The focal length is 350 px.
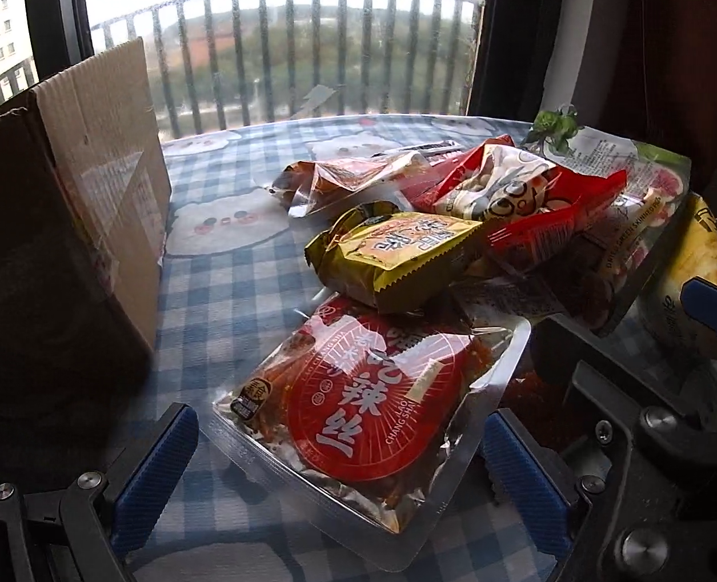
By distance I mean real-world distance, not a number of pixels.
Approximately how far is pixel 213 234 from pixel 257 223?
0.112ft

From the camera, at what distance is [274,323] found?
0.191 m

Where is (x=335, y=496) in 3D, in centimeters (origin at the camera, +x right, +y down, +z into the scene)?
(-0.8, 7.4, 11.2)

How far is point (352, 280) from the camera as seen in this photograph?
0.174 metres

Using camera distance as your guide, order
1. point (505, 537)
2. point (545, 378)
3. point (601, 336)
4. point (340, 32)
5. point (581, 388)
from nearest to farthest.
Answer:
1. point (581, 388)
2. point (545, 378)
3. point (505, 537)
4. point (601, 336)
5. point (340, 32)

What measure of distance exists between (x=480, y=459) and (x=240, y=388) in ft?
0.395

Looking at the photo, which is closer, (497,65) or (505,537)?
(505,537)

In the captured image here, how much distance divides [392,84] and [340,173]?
472 mm

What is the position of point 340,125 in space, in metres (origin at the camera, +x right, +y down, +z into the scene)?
(-0.019, -0.200, 0.392)

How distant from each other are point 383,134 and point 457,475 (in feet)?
1.204

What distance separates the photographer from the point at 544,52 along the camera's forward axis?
489 millimetres

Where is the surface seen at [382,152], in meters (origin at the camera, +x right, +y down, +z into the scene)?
(0.024, -0.136, 0.327)

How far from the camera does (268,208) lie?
0.266 meters

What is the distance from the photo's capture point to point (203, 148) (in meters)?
0.346

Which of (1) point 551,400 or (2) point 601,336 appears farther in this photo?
(2) point 601,336

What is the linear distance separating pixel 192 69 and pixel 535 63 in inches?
24.61

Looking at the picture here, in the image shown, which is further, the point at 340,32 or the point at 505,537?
the point at 340,32

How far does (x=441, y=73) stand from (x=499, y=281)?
1.926 ft

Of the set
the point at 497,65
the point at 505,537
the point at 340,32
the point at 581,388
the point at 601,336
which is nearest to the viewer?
the point at 581,388

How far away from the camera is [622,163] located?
0.184 meters

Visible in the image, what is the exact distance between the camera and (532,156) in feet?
0.630

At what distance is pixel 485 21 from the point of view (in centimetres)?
49.4

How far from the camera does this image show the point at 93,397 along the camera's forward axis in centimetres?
14.7
